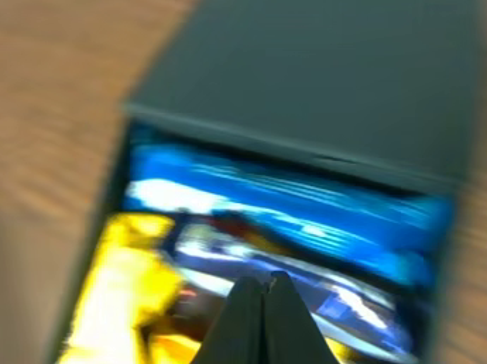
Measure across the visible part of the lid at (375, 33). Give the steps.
Actual span ≈ 19.7 cm
Endpoints: (196, 8), (481, 49)
Apparent span = √((481 - 196)² + (49 - 8)²) = 288 px
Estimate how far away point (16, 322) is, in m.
0.332
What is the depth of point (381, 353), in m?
0.231
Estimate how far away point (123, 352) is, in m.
0.241
